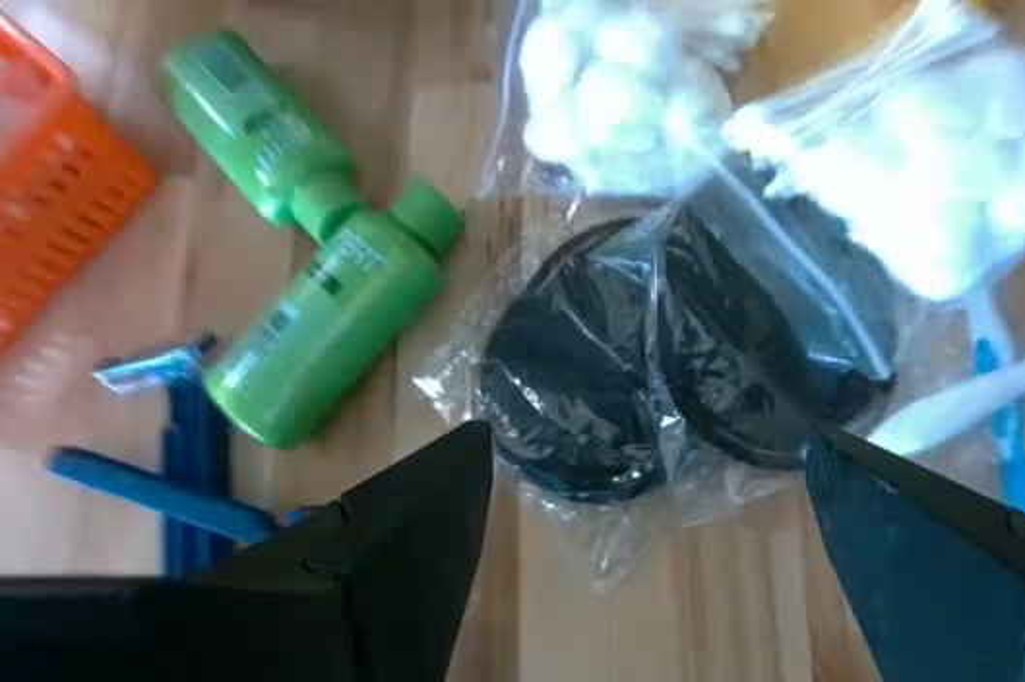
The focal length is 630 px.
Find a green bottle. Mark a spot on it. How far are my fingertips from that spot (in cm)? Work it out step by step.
Where the fingertips would meet: pixel (652, 464), depth ≈ 11.0 cm
Green bottle: pixel (281, 378), depth ≈ 19.9 cm
Ahead = object depth − fingertip depth = 19.9 − 11.0 = 8.9 cm
Right of the fingertips ≈ -11.0 cm
Down from the fingertips ≈ -1.1 cm
Straight-line distance = √(ahead² + right² + down²) = √(8.9² + (-11.0)² + (-1.1)²) = 14.2 cm
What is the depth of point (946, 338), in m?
0.18
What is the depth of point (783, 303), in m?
0.19
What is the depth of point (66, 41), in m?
0.27
